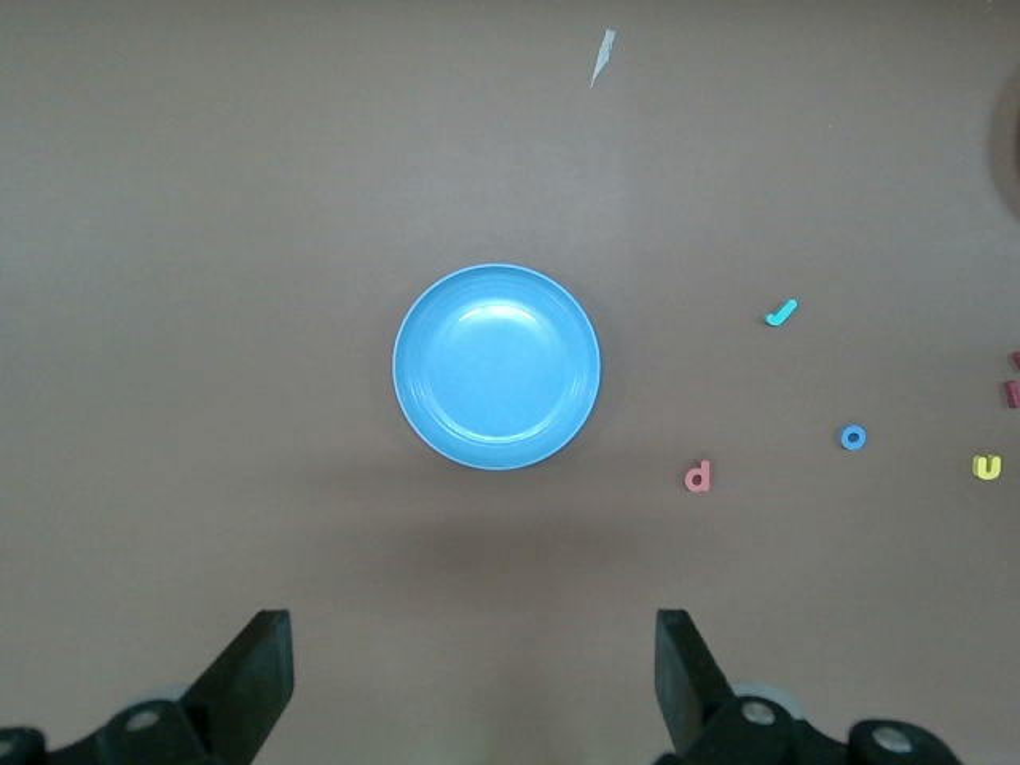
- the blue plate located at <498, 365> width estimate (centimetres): 20.0
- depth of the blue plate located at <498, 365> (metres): 0.608
